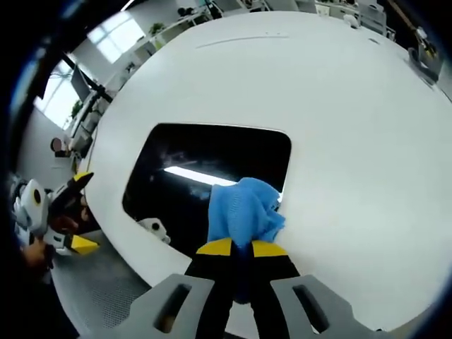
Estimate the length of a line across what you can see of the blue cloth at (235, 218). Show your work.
True span: about 6.4 cm
Opposite edges: (208, 217), (285, 221)
Span in the image = sqrt((285 - 208)^2 + (221 - 217)^2) = 77 px
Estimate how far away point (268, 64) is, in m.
0.220
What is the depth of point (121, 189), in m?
0.217
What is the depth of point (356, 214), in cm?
10.9
